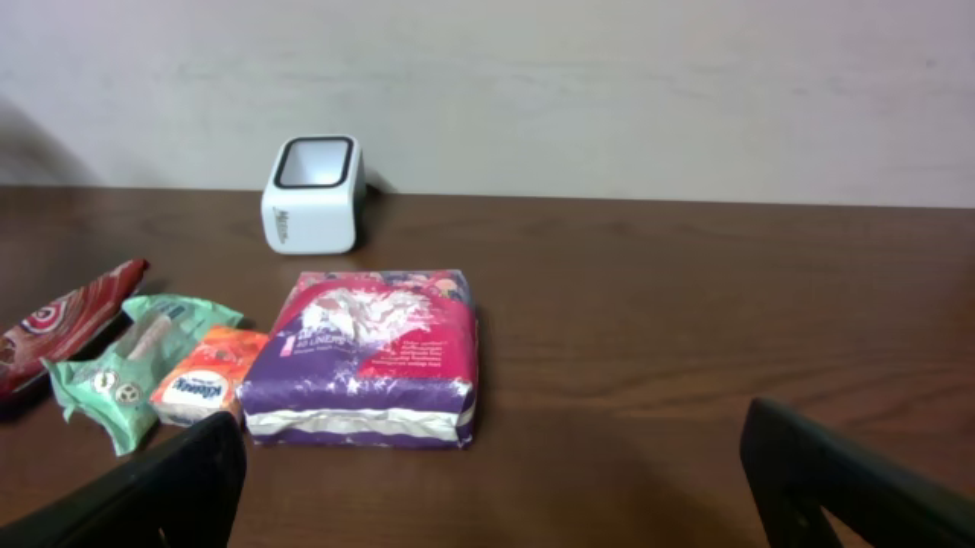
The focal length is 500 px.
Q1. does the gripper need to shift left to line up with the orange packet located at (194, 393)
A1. Yes

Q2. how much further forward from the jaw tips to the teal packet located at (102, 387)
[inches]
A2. The forward offset of the teal packet located at (102, 387) from the gripper's fingertips along the approach axis is 6.3 inches.

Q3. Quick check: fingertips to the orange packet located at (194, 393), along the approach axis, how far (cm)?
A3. Projected onto the approach axis, the distance from the fingertips to the orange packet located at (194, 393) comes to 15.8 centimetres.

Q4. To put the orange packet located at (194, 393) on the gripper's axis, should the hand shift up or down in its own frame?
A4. To aim directly at the orange packet located at (194, 393), the end effector must shift, in its own frame, down.

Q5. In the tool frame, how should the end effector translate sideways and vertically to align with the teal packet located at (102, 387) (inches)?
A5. Aligning the claw with the teal packet located at (102, 387) in gripper coordinates takes 8.8 inches to the left and 4.3 inches down.

